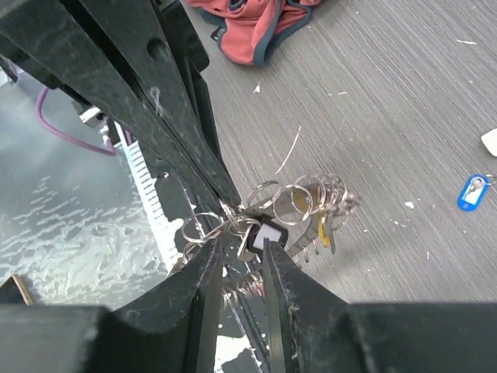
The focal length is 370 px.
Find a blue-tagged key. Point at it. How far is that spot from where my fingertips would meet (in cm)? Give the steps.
Where the fingertips would meet: pixel (241, 247), depth ~ 14.9 cm
Blue-tagged key: pixel (477, 185), depth ~ 43.6 cm
Forward = object depth - fingertip depth = 43.6 - 14.9 = 28.7 cm
Right of the fingertips ~ 27.8 cm
Down from the fingertips ~ -3.9 cm
Total distance = sqrt(forward**2 + right**2 + down**2) = sqrt(28.7**2 + 27.8**2 + (-3.9)**2) = 40.1 cm
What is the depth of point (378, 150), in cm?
48.3
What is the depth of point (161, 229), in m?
0.54
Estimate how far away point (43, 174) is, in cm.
64.0
